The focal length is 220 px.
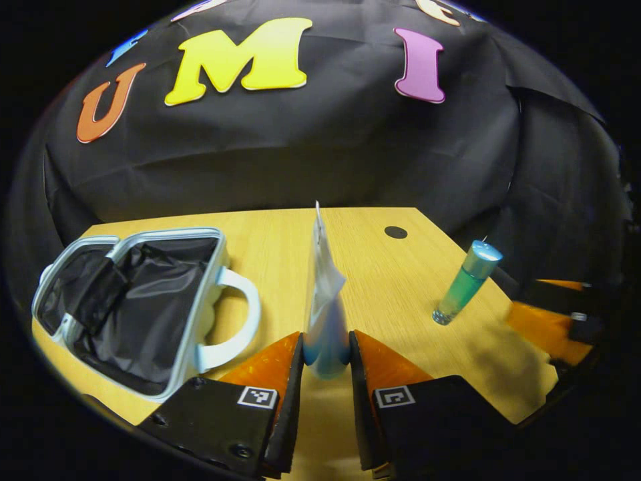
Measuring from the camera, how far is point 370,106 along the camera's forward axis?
386 millimetres

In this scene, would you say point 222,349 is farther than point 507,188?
No

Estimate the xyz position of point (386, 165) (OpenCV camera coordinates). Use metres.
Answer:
(0.163, -0.215, 0.483)

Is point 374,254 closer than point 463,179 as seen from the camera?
Yes

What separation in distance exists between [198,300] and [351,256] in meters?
0.26

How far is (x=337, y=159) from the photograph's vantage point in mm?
463

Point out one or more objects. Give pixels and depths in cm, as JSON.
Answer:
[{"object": "round black grommet", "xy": [396, 232], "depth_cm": 45.0}, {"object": "small white suitcase", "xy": [199, 294], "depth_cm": 20.2}, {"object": "loop handle", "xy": [236, 321], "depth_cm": 23.6}, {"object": "wooden table", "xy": [386, 280], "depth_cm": 31.6}, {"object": "pale blue squeeze tube", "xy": [323, 300], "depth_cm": 11.1}]

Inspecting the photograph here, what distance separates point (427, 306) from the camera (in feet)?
0.87

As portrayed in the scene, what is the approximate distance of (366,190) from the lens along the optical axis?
521 mm

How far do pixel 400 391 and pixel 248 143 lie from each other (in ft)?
1.66

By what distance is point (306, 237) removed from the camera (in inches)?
16.50

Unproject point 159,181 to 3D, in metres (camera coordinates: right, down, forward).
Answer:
(-0.423, -0.174, 0.413)

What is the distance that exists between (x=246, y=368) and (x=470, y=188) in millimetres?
748

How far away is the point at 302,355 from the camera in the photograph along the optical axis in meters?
0.11

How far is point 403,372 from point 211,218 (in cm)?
52.1

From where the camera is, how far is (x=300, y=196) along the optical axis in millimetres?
510

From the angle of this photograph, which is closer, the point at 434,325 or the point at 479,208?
the point at 434,325

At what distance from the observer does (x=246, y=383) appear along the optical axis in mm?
71
